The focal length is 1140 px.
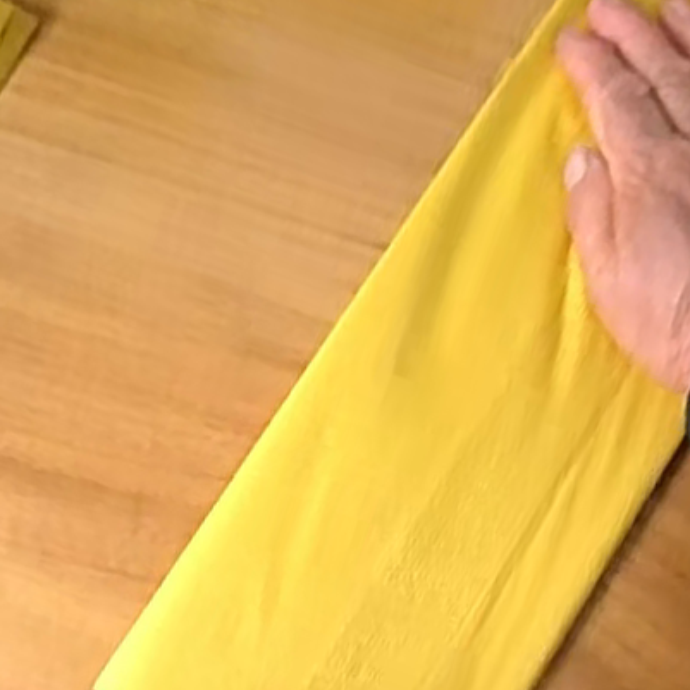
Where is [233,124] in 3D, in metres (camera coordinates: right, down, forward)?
(-0.043, -0.082, 0.442)

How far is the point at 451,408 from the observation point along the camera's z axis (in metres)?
0.39

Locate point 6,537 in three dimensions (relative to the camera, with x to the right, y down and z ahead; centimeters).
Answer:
(-11.9, 6.8, 39.3)

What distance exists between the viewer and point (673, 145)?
391mm

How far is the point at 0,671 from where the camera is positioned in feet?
1.23

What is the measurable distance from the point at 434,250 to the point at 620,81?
0.09m

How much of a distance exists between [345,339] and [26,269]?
0.398 feet

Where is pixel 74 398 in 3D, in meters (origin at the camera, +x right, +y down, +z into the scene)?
(-0.097, 0.019, 0.407)

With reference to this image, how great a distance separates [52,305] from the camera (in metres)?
0.42

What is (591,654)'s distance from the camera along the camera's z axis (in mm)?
375

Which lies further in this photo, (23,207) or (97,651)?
(23,207)

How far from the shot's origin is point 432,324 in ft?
1.31

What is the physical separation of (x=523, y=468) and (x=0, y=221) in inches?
8.34

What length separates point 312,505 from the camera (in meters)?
0.38

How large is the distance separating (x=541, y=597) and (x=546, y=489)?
0.119 ft

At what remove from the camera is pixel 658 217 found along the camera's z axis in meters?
0.38

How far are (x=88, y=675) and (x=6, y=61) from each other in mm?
234

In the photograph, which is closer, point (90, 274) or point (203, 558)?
point (203, 558)

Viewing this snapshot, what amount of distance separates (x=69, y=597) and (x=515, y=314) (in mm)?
183

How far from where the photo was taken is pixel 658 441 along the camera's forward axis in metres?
0.39
